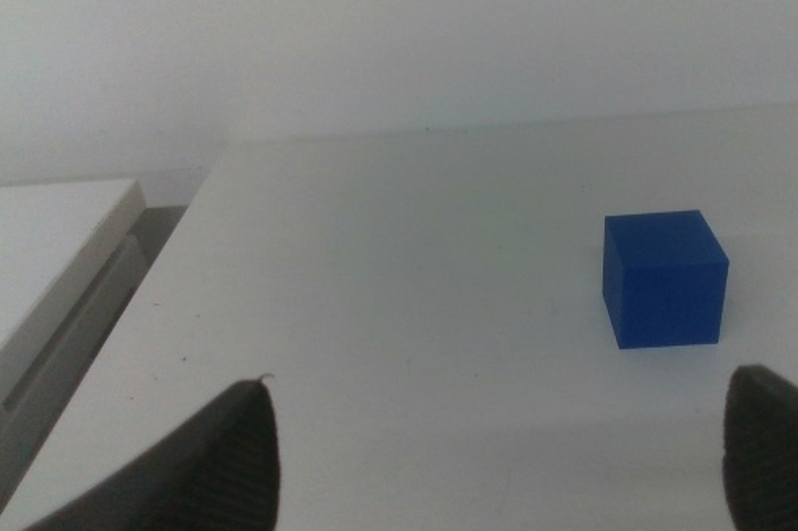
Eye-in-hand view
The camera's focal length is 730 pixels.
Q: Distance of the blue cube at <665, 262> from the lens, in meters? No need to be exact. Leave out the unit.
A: 0.35
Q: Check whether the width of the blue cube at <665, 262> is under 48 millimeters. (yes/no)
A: no
